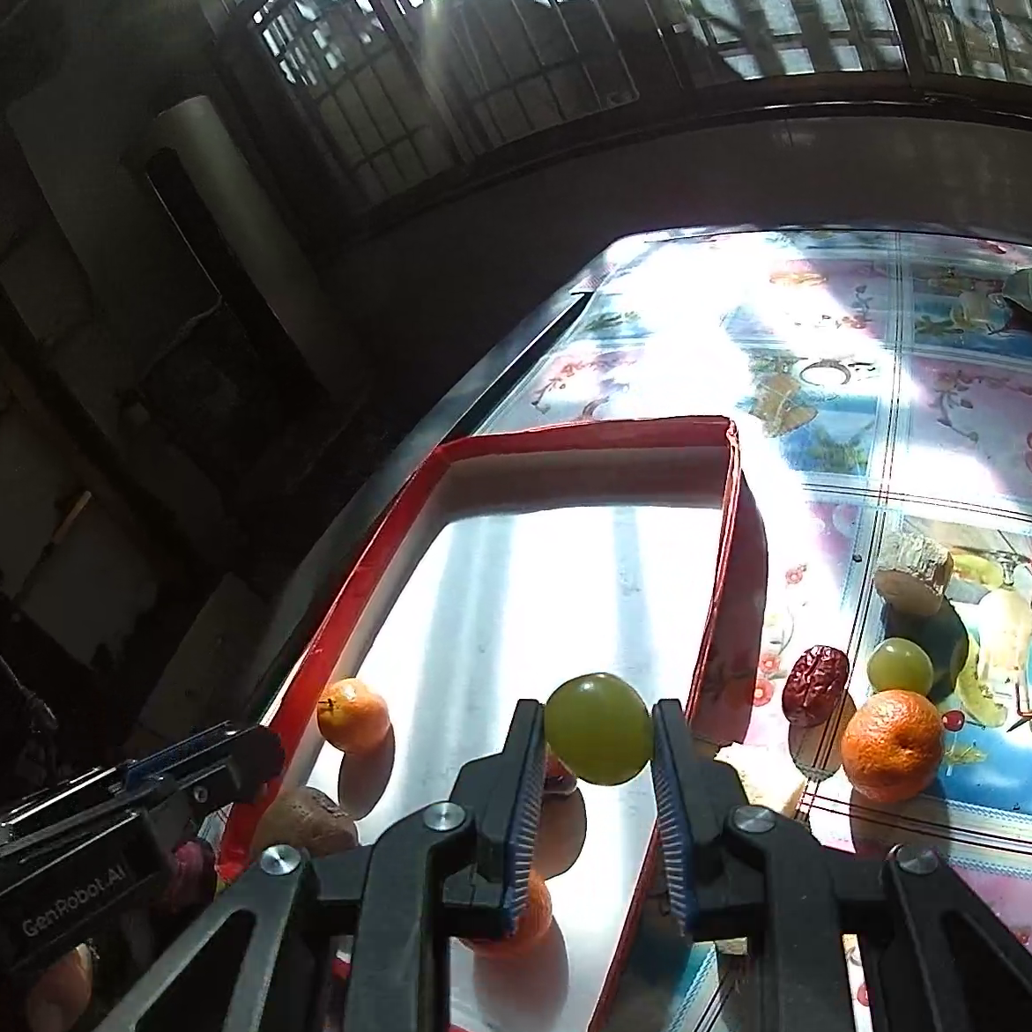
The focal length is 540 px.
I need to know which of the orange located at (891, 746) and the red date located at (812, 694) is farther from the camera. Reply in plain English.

The red date.

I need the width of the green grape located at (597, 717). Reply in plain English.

Something like 2.6 cm.

